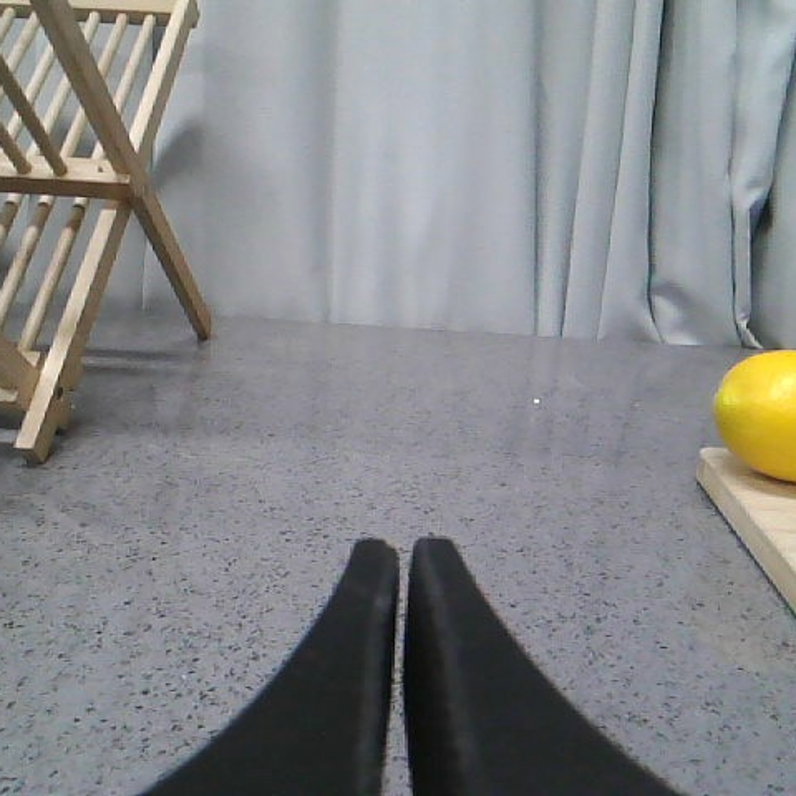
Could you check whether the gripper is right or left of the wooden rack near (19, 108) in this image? right
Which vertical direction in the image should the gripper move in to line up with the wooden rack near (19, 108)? up
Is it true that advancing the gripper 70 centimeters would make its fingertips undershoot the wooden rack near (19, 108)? no
